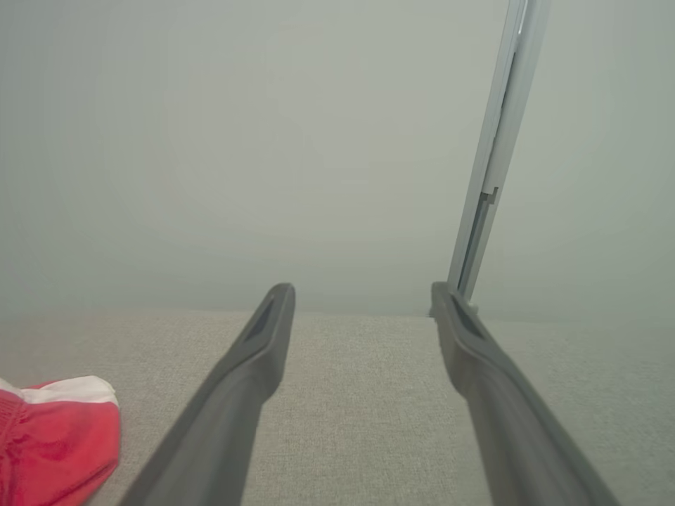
Give me the depth of the spot at x=481, y=294. Measure in millimetres. Tell me briefly.
Answer: Depth: 758 millimeters.
What's the range from the camera to the spot at x=114, y=126 (millimetres)? Answer in a sentence.
Answer: I'd say 571 millimeters.
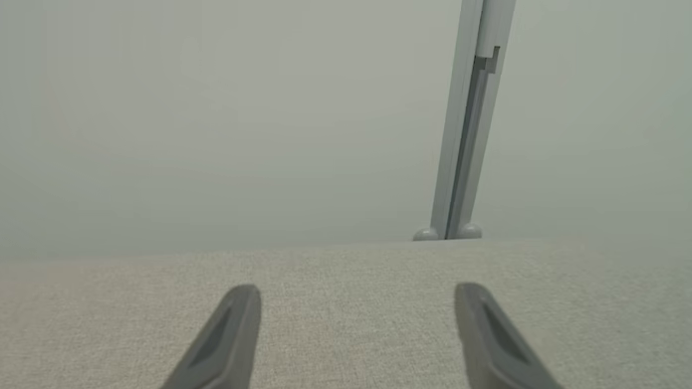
Give me the depth of the spot at x=485, y=375. Measure in millimetres. Tell me briefly.
Answer: Depth: 80 millimeters.
What's the range from the camera to the spot at x=254, y=145 (millimetres)? Answer in a sentence.
Answer: I'd say 643 millimeters.
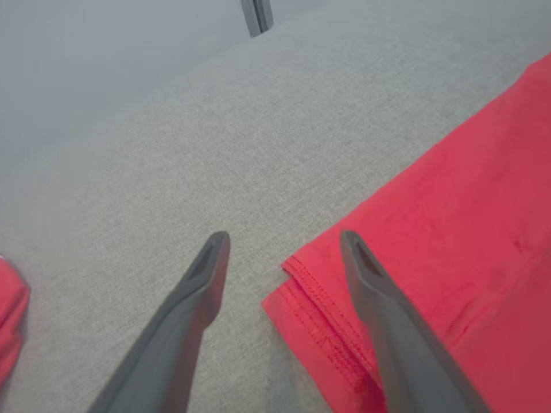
Give me the depth of the spot at x=41, y=248. Measure in millimetres. Tell me briefly.
Answer: Depth: 230 millimeters.
What's the range from the camera to the spot at x=295, y=295 (millimetres)? Answer in a sentence.
Answer: I'd say 150 millimeters.
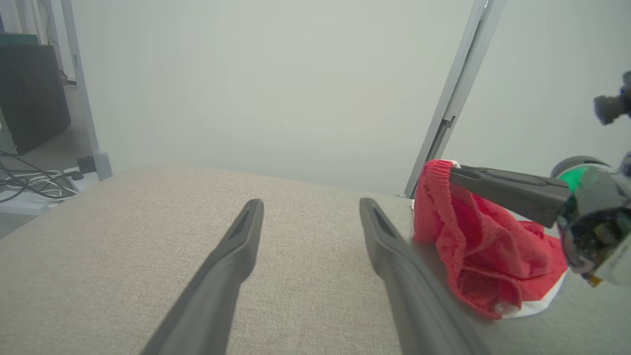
Give me the depth of the spot at x=417, y=157. Measure in millimetres. Tell me briefly.
Answer: Depth: 729 millimeters.
What's the range from the camera to the spot at x=423, y=73 (millimetres)? Answer in a sentence.
Answer: I'd say 630 millimeters.
